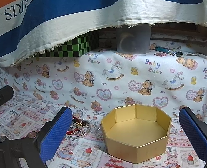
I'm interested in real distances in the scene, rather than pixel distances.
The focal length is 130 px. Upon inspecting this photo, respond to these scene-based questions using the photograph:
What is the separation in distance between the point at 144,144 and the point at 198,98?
0.19 metres

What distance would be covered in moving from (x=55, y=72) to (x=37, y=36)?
128mm

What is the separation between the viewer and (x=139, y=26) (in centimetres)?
23.5

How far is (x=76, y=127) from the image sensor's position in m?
0.27

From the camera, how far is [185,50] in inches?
11.33

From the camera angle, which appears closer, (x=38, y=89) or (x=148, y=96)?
(x=148, y=96)

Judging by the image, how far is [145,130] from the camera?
9.28 inches

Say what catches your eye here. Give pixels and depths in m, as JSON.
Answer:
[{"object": "gold octagonal box", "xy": [136, 136], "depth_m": 0.223}, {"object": "pen", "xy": [168, 51], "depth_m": 0.249}, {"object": "green checkered box", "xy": [76, 48], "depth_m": 0.253}, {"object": "translucent container", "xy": [133, 42], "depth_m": 0.253}]

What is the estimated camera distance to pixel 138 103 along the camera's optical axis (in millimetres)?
285

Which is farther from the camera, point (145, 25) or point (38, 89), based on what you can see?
point (38, 89)

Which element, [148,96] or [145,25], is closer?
[145,25]

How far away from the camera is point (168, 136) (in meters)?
0.16

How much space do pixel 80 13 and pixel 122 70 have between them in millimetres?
145

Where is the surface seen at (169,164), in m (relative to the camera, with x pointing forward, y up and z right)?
(0.149, -0.128, 0.093)

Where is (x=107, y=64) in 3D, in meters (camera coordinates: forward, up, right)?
(0.269, 0.041, 0.007)

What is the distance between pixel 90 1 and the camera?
0.702 feet

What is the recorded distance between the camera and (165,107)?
271 mm

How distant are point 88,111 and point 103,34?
0.22 m
